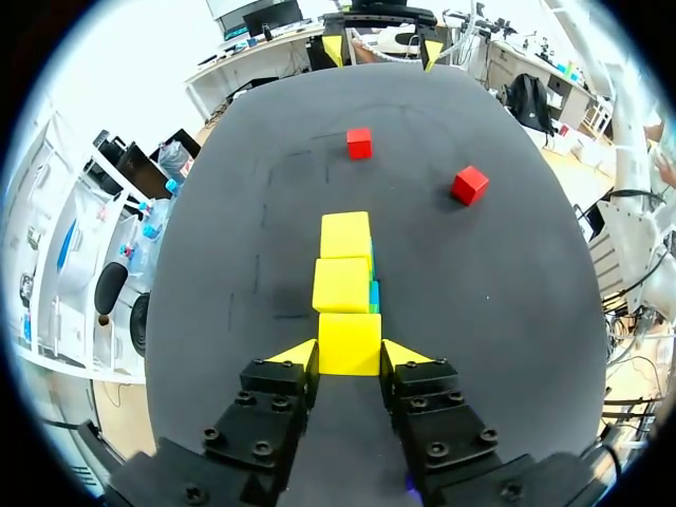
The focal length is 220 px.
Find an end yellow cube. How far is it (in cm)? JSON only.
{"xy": [345, 231], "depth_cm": 13.8}
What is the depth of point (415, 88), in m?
0.357
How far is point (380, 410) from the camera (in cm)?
16.6
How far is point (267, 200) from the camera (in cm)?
27.5
